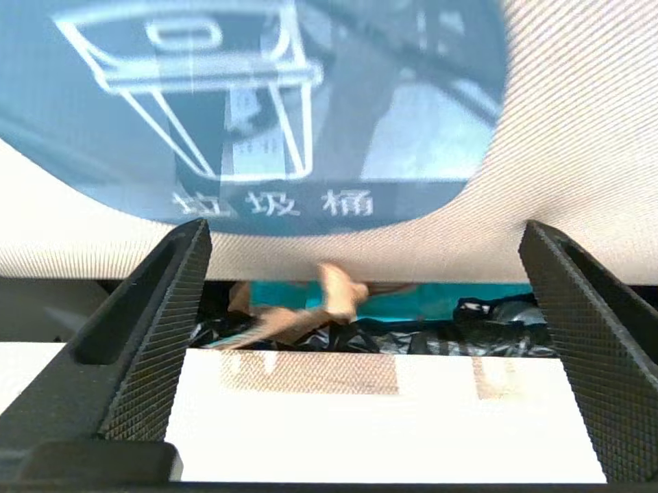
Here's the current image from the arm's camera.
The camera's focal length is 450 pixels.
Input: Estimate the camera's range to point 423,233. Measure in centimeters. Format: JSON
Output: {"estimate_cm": 15.7}
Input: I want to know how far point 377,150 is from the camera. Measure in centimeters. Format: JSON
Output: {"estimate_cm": 12.0}
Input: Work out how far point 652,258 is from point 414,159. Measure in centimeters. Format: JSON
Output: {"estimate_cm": 10.0}
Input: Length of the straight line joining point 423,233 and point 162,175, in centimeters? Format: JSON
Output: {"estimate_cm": 8.8}
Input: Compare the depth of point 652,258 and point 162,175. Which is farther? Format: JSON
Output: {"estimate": "point 652,258"}
